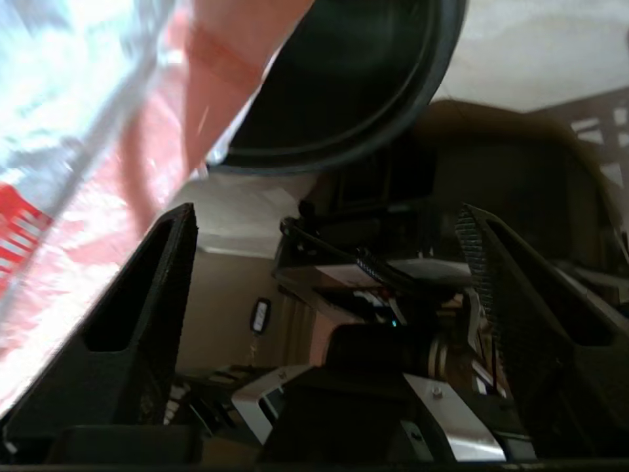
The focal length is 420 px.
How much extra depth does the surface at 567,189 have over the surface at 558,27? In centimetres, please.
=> About 10.0 cm
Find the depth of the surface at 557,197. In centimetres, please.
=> About 55.5 cm
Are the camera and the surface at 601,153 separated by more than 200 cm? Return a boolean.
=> False
